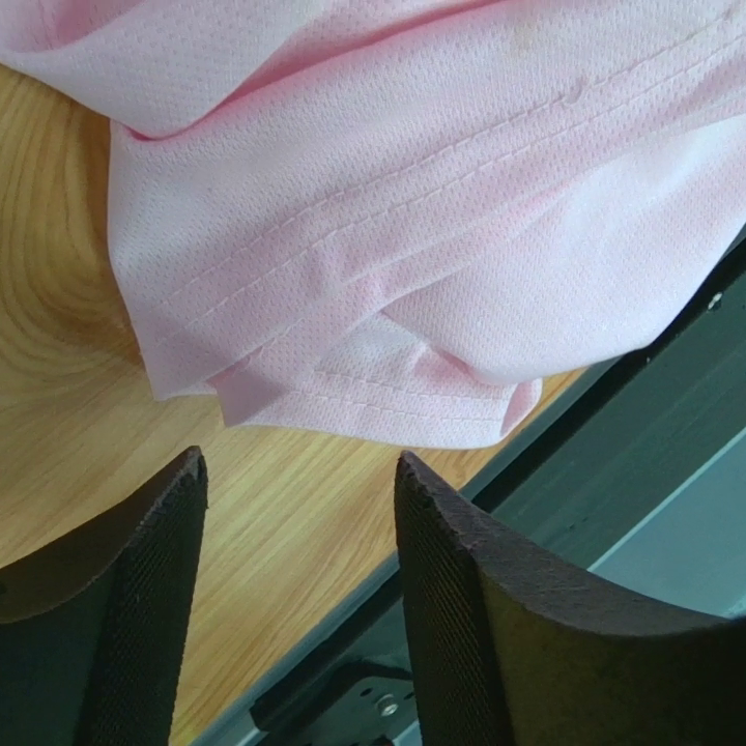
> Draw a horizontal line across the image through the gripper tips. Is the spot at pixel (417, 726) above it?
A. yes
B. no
B. no
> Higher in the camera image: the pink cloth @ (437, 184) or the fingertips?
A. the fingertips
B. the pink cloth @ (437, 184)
B. the pink cloth @ (437, 184)
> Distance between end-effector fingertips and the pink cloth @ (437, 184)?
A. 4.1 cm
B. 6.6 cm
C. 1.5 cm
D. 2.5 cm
B. 6.6 cm
